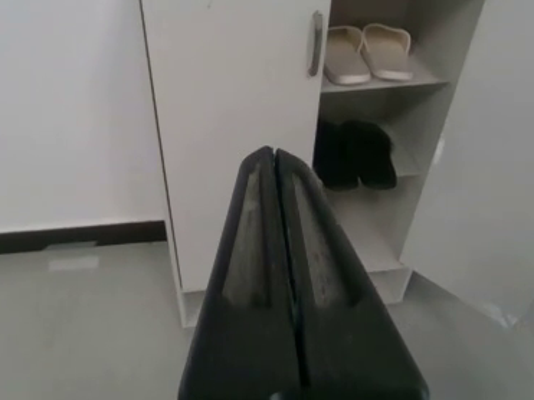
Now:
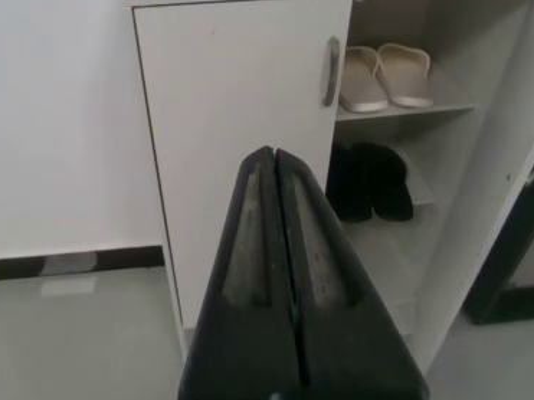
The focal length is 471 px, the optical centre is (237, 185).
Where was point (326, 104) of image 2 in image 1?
[311, 74]
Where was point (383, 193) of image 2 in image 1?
[369, 165]
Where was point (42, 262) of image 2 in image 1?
[49, 236]
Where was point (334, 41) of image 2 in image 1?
[318, 14]
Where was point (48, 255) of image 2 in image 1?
[54, 229]
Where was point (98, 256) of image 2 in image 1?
[102, 231]
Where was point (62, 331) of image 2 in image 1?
[68, 300]
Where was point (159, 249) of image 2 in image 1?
[161, 224]
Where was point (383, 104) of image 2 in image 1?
[366, 77]
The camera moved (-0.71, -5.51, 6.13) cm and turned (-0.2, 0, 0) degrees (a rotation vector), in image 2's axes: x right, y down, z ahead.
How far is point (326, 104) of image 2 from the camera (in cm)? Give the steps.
In image 1: (311, 74)
Lens distortion: small
Corrected for the turn = (311, 74) rotated by (0.2, 0, 0) degrees = (311, 72)
Parallax in y = 72 − 104 = -32 px
Pixels from centre = 72 − 185 = -113 px
Depth = (focal length × move down − pixels from centre × move ahead) ÷ parallax = (471 × (-5.51) − (-113) × 6.13) ÷ (-32) = (-2595.21 − (-692.69)) ÷ (-32) = -1902.52 ÷ (-32) = 59.5 cm
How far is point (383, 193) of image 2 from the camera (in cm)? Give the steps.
In image 1: (369, 165)
Lens distortion: small
Corrected for the turn = (369, 165) rotated by (0.2, 0, 0) degrees = (369, 163)
Parallax in y = 163 − 193 = -30 px
Pixels from centre = 163 − 185 = -22 px
Depth = (focal length × move down − pixels from centre × move ahead) ÷ parallax = (471 × (-5.51) − (-22) × 6.13) ÷ (-30) = (-2595.21 − (-134.86)) ÷ (-30) = -2460.35 ÷ (-30) = 82.0 cm
